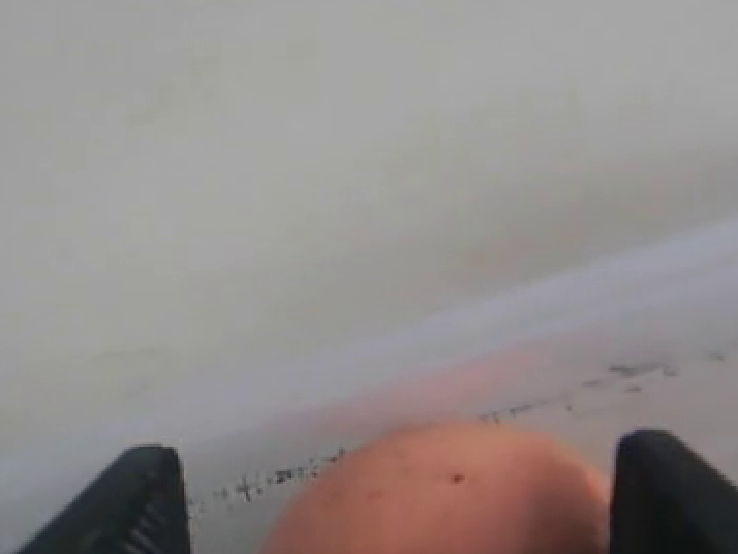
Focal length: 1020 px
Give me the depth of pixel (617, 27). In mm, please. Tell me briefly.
Estimated at 182 millimeters.
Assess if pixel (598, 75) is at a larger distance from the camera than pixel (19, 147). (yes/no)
no
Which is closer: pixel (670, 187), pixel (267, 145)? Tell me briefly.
Looks like pixel (670, 187).
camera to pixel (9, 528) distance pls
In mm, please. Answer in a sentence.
It's 229 millimeters away.
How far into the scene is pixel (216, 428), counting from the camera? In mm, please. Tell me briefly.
Estimated at 208 millimeters.
